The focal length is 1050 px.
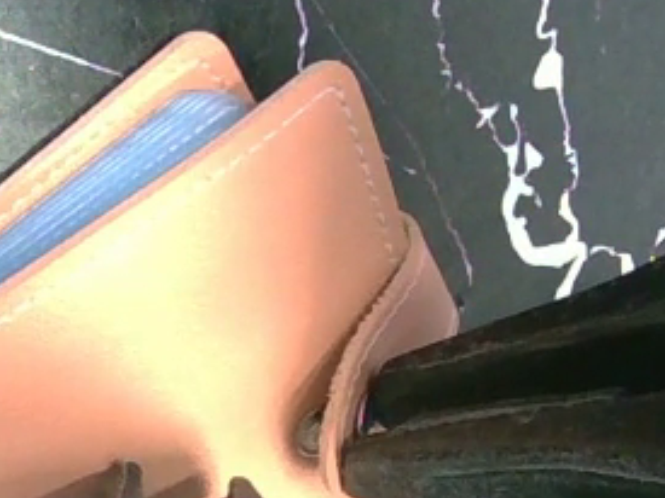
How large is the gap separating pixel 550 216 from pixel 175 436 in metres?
0.095

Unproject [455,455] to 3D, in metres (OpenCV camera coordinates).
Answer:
(0.015, 0.027, 0.135)

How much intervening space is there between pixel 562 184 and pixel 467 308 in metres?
0.029

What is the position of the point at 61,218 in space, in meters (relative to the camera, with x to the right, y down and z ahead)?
(-0.034, -0.004, 0.131)

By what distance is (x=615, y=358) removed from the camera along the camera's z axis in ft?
0.448

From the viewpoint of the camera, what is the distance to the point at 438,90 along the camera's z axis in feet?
0.584

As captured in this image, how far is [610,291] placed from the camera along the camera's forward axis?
138mm

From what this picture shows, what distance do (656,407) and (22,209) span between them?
80 millimetres

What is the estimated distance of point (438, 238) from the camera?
189mm

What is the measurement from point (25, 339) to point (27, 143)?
0.027 m

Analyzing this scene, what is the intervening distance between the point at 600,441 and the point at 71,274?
64 millimetres

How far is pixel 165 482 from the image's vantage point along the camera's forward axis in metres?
0.146

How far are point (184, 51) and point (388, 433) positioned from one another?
0.192 feet

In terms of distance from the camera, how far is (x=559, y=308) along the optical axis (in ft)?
0.467

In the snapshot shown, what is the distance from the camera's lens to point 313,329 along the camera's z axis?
0.152 m

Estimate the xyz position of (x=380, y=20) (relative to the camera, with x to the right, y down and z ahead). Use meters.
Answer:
(0.007, -0.034, 0.165)

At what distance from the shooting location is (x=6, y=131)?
0.131m

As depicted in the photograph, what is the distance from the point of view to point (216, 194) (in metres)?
0.134
